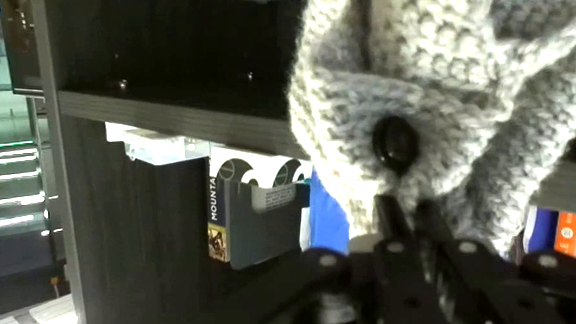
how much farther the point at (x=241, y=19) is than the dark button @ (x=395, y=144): 556 millimeters.
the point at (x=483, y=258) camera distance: 119 millimeters.
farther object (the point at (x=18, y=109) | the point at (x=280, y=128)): The point at (x=18, y=109).
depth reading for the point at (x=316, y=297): 107 millimeters.
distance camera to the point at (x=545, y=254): 117 millimeters.
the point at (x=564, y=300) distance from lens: 107 millimeters.
